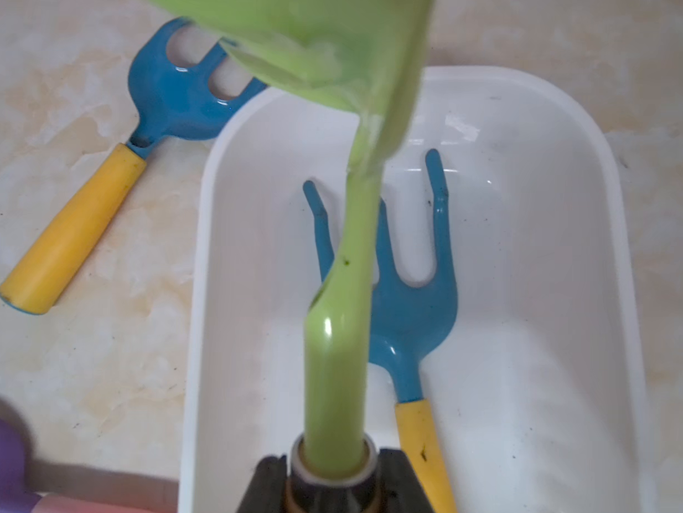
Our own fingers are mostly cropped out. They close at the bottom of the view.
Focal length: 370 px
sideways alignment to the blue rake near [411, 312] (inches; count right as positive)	1.7
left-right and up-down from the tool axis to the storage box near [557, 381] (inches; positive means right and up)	4.3, -1.4
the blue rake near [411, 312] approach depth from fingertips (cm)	10.0
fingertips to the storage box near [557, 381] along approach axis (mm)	75
